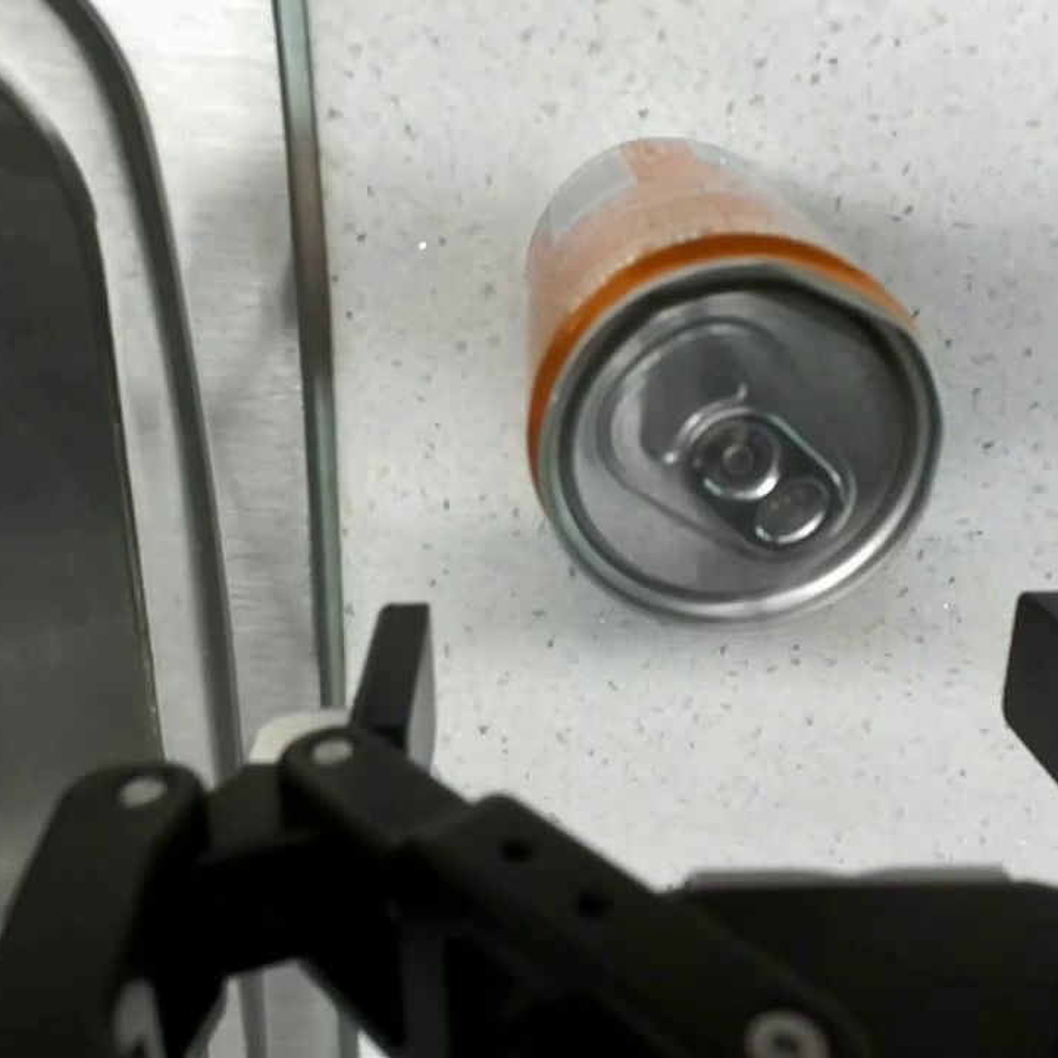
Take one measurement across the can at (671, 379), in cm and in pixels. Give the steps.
Physical size ≈ 5.2 cm
Endpoints: (531, 379), (930, 379)
Size in pixels = 930 - 531 = 399 px
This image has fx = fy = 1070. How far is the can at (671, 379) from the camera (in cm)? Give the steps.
Depth = focal length · physical size / size in pixels = 1070 · 5.2 / 399 = 13.9 cm
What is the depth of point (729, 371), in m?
0.139
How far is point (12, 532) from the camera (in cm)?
40.8
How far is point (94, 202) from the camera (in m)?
0.231
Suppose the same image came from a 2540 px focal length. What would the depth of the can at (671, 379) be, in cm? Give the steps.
Depth = focal length · physical size / size in pixels = 2540 · 5.2 / 399 = 33.1 cm
